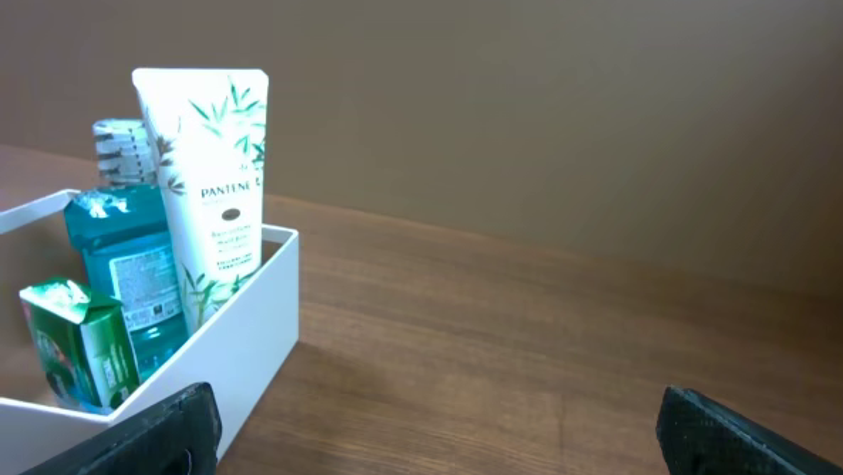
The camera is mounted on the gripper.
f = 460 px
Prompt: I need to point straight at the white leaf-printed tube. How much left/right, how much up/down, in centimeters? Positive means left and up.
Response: (14, 3)

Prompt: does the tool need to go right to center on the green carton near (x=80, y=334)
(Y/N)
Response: N

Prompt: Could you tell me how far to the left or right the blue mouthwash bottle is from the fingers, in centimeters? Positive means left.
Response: 20

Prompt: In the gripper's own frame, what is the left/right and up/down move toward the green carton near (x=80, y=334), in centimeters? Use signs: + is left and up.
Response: (20, -7)

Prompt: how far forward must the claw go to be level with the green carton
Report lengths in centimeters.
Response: 12

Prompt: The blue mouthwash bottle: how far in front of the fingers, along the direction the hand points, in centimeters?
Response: 18

